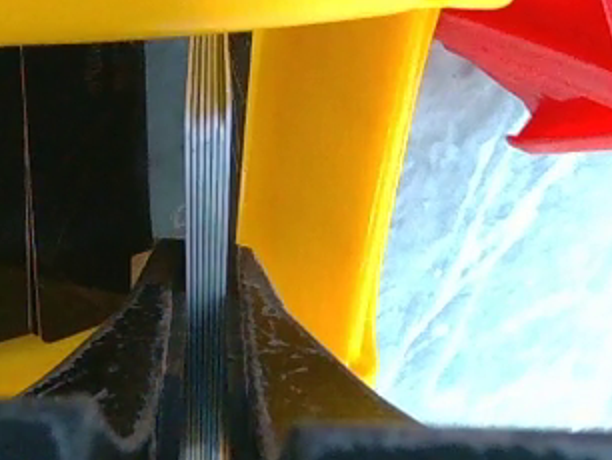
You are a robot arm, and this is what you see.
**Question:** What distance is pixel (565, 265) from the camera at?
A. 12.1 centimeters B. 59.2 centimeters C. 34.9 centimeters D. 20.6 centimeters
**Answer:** C

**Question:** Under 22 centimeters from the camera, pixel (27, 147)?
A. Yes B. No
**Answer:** A

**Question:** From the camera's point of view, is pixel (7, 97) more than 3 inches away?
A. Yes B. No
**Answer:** A

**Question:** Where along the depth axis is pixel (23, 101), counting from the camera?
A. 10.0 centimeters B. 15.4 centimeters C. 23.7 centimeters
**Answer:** B

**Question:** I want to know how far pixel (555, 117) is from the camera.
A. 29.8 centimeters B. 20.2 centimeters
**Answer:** B

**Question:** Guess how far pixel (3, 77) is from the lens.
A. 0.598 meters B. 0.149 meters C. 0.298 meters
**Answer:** B

